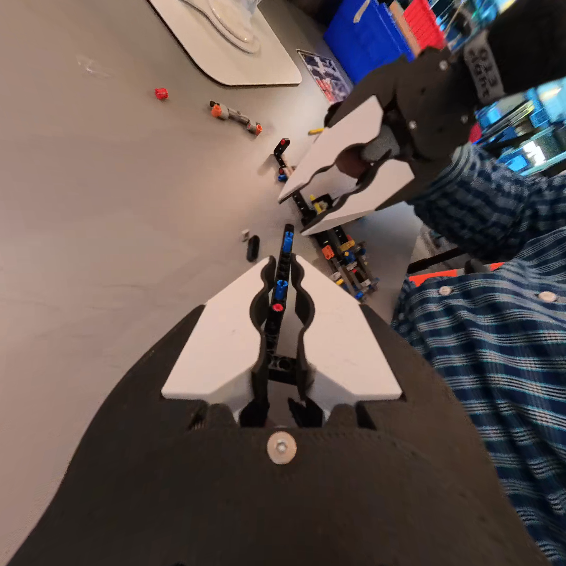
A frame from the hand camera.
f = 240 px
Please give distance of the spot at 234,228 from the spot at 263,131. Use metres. 0.154
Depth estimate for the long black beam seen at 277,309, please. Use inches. 4.6
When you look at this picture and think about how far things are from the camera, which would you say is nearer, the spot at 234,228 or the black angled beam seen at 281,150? spot at 234,228
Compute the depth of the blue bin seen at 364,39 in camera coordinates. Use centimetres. 51.1
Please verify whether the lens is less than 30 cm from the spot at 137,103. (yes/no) Yes
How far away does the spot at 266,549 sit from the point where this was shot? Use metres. 0.037
